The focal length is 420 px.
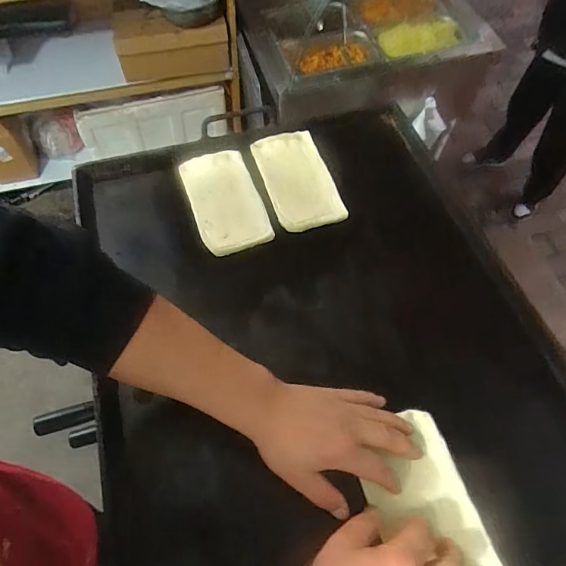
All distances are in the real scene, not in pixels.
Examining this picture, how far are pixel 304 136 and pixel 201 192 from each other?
18.1cm

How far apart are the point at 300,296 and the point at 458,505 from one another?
275 mm

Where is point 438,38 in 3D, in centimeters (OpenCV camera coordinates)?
(43.6, -69.6, 129.7)

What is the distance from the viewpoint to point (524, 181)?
2.23m

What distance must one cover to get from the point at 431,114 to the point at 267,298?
1086mm

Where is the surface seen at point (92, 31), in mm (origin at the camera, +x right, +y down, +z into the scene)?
(-596, -778, 1307)

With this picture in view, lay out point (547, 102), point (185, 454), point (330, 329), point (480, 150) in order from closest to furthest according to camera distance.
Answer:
point (185, 454)
point (330, 329)
point (547, 102)
point (480, 150)

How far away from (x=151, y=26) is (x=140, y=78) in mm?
184

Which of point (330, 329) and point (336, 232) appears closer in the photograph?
point (330, 329)

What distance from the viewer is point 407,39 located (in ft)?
4.11

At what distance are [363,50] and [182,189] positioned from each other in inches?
37.82

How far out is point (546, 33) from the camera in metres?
1.85

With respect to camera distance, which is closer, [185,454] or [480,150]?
[185,454]

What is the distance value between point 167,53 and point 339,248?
102.4 centimetres

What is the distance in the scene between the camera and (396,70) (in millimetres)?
1350

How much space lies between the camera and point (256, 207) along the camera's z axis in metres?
0.57

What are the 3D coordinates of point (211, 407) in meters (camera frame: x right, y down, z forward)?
(-0.063, 0.107, 0.354)

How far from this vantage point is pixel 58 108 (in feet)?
4.51

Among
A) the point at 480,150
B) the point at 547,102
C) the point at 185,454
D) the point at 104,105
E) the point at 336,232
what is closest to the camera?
the point at 185,454

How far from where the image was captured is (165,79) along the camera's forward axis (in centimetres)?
134.8

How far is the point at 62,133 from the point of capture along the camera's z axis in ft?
4.83

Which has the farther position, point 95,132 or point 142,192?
point 95,132

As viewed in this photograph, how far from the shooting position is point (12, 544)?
0.35m
